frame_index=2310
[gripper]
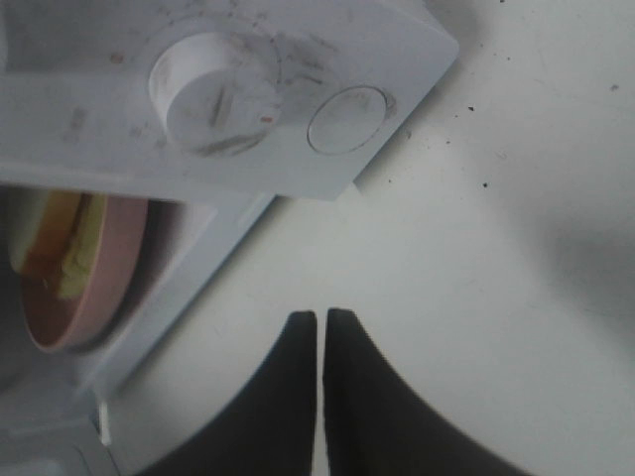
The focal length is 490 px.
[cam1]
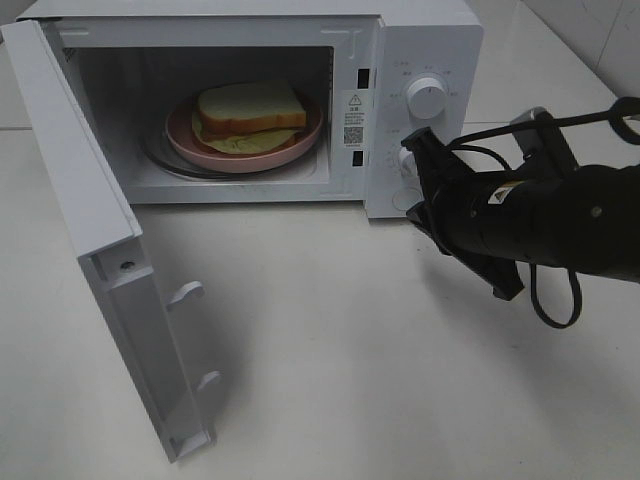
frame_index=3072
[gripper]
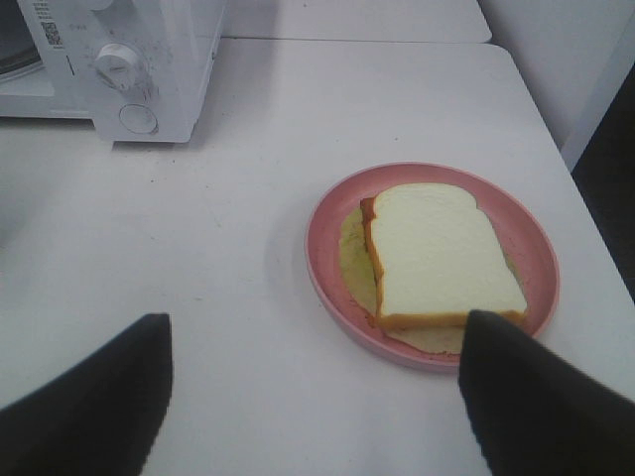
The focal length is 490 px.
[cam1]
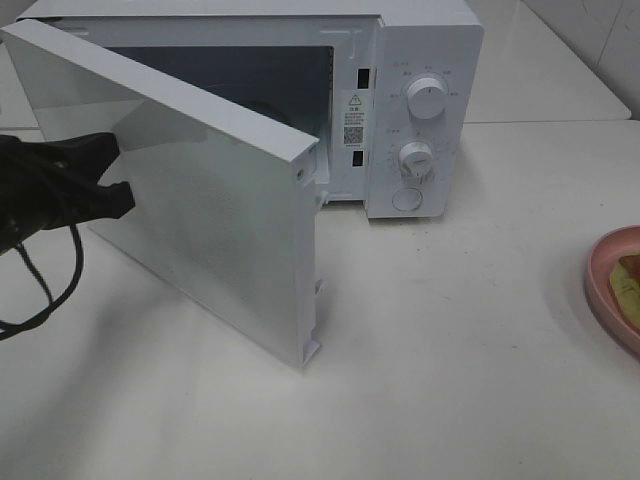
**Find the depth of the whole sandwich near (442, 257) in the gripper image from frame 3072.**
15 in or so.

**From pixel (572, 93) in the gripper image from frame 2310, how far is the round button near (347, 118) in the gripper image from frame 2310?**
That's roughly 3 in.

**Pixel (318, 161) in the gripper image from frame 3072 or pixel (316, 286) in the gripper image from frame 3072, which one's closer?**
Pretty sure it's pixel (316, 286) in the gripper image from frame 3072.

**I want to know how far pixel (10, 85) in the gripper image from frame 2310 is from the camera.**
5 in from the camera.

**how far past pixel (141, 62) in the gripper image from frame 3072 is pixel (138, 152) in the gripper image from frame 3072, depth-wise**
Pixel (138, 152) in the gripper image from frame 3072 is farther by 3 in.

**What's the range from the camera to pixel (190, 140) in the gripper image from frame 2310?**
I'd estimate 6 in.

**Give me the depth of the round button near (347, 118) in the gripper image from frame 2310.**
Close to 8 in.

